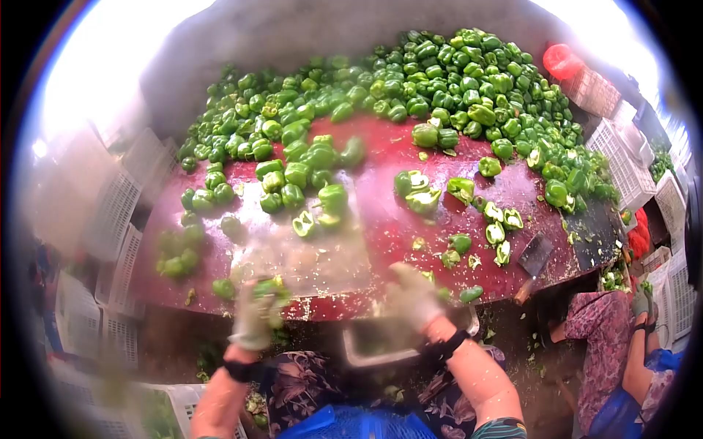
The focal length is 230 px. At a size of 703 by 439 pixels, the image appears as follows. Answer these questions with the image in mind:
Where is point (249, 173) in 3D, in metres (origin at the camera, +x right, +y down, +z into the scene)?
(-0.417, -0.232, 0.768)

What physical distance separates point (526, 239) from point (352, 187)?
57.4cm

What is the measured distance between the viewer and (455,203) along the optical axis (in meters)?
0.652

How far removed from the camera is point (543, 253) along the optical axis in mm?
518

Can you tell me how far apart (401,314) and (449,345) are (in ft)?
0.336

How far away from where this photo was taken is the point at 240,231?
2.070 ft

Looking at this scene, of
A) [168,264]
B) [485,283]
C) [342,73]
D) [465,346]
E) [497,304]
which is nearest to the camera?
[465,346]

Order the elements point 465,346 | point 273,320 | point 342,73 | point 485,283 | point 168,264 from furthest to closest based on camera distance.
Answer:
point 342,73 → point 168,264 → point 485,283 → point 273,320 → point 465,346

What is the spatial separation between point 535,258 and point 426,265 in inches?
13.95

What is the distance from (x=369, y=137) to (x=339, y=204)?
1.179 feet

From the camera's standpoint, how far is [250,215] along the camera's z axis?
0.665 metres

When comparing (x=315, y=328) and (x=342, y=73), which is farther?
(x=342, y=73)

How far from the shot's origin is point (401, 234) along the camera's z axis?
603mm

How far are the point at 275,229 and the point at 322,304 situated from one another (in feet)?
0.869

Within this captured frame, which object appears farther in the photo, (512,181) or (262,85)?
(262,85)

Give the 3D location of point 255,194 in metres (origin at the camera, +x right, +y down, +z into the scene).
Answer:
(-0.357, -0.140, 0.715)

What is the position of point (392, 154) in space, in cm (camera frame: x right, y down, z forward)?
(11.5, -28.0, 74.6)

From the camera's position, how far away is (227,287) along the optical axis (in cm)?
53.1

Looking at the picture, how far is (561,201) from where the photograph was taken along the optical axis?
0.551m

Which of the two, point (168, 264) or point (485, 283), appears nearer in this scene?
point (485, 283)

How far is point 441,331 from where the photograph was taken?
324 mm

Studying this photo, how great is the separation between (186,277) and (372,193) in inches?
26.94

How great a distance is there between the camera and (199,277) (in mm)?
590
